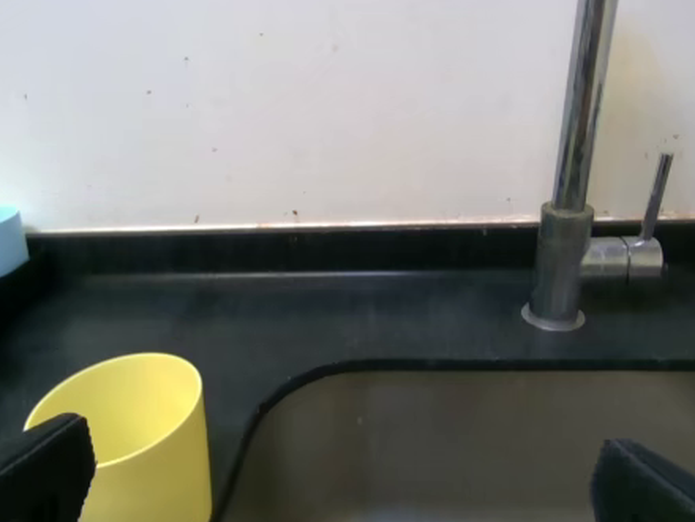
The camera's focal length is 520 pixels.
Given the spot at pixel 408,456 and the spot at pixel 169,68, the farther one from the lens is the spot at pixel 169,68.
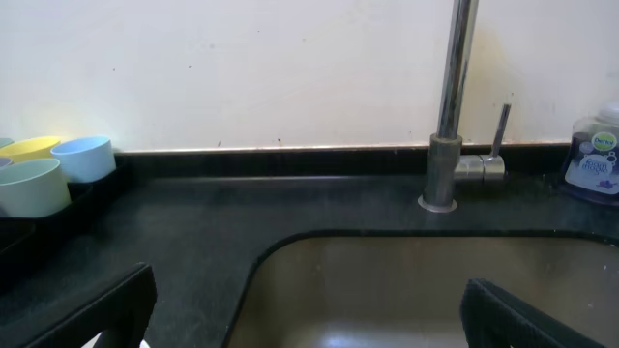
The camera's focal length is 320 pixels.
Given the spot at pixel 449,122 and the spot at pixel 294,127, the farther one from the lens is the spot at pixel 294,127.
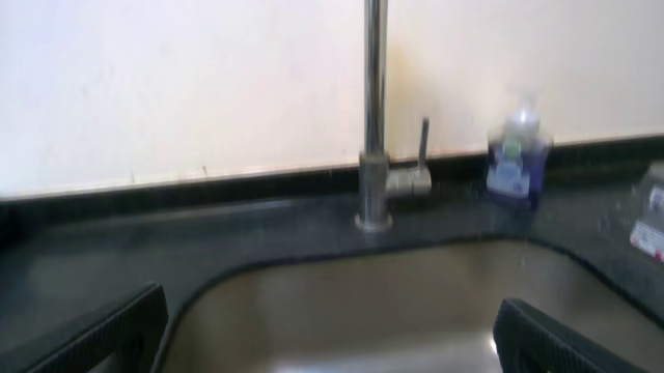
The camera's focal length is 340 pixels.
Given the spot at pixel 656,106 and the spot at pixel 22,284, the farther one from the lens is the spot at pixel 656,106.
